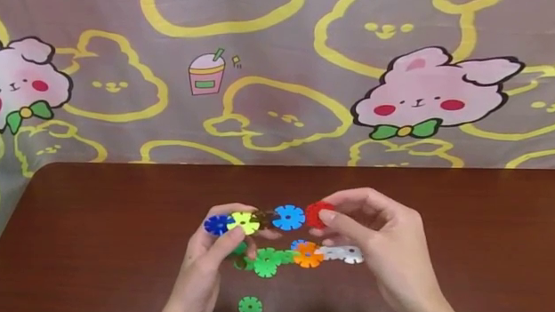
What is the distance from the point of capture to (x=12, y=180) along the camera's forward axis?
661 millimetres

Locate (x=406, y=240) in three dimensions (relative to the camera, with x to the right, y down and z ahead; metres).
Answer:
(0.107, 0.081, 0.392)

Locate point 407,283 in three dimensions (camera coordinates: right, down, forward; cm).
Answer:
(10.4, 11.7, 37.6)

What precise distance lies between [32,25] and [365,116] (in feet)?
1.692

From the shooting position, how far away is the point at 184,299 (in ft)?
1.324

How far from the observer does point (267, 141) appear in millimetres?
742

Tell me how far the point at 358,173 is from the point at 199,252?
0.460 meters

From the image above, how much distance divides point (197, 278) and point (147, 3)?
1.205ft

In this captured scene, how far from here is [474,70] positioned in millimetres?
611

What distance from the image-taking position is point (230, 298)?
601mm

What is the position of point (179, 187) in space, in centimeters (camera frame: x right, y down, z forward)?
(-18.9, 6.7, 79.5)

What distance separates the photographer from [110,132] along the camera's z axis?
70.9 cm

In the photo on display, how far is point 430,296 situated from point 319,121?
0.374 meters

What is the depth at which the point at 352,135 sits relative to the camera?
0.731 metres

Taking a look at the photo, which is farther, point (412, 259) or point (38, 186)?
point (38, 186)

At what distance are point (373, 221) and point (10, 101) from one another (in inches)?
23.13

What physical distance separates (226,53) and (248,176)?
0.994 ft

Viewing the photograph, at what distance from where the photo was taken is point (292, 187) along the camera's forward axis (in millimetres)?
818

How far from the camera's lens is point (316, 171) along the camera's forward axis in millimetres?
820
